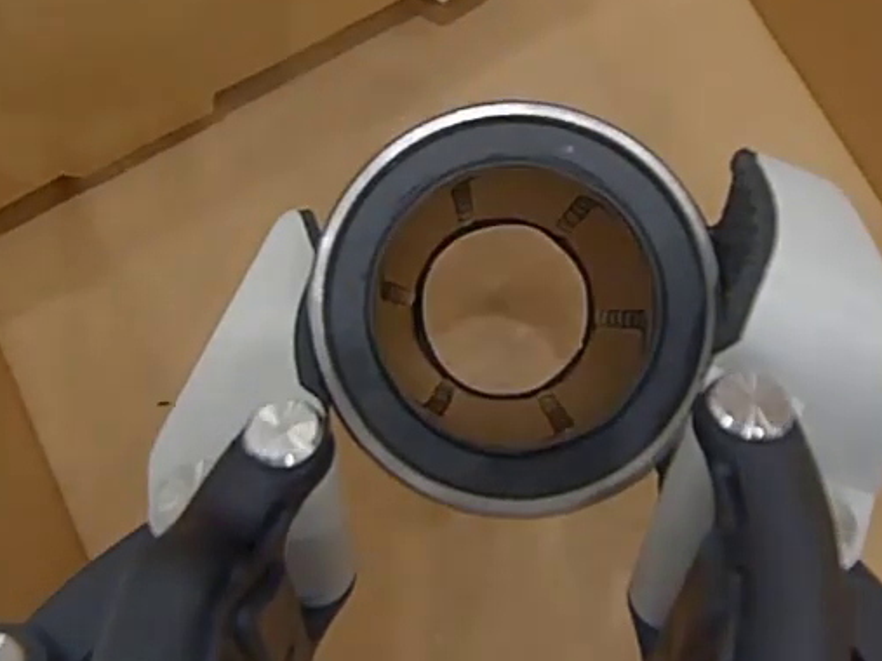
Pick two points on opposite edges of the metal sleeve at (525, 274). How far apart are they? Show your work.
Actual size: about 5.2 cm
Edges: (435, 500), (588, 117)
Size in the image = sqrt((588 - 435)^2 + (500 - 117)^2) = 412 px
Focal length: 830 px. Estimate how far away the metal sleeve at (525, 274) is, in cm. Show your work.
Distance from the camera = focal length * actual size / size in the image = 830 * 5.2 / 412 = 10.5 cm
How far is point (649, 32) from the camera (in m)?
0.199
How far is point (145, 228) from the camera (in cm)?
19.8
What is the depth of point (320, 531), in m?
0.090
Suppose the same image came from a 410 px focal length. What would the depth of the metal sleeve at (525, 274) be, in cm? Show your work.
Distance from the camera = focal length * actual size / size in the image = 410 * 5.2 / 412 = 5.2 cm
